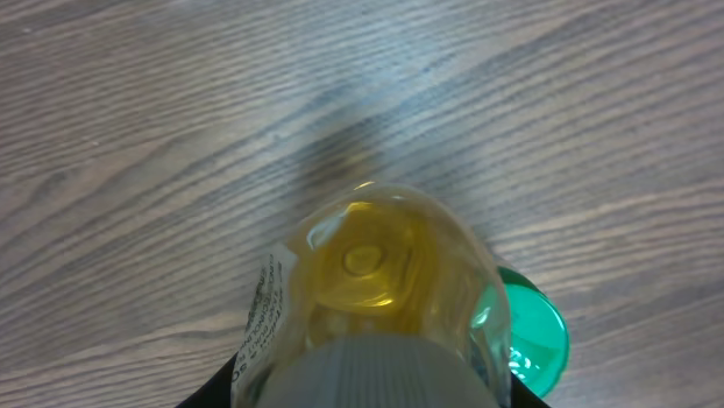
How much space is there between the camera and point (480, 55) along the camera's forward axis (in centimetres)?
23.0

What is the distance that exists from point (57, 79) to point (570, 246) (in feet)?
1.13

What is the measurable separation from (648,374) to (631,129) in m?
0.17

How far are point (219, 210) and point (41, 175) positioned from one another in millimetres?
116

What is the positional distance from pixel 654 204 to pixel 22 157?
0.41 metres

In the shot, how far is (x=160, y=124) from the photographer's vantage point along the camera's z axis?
0.24 m

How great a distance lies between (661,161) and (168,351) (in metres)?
0.35

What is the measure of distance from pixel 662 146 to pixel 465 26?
0.488 ft

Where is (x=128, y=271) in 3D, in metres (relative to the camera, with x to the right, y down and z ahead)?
(-0.156, 0.045, 0.252)

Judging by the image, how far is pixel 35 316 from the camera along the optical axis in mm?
257

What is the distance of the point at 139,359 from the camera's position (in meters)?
0.26

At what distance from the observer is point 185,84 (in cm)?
23.2

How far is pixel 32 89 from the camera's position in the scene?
23.3cm

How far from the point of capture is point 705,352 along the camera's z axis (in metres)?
0.26

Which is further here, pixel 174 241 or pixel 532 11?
pixel 174 241

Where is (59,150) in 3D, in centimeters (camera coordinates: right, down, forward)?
(-19.2, -3.4, 23.9)

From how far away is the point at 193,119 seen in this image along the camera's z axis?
236mm

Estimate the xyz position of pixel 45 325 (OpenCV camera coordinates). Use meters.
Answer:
(-0.217, 0.084, 0.258)

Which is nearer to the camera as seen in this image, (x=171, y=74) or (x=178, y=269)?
(x=171, y=74)

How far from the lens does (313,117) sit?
0.24 metres
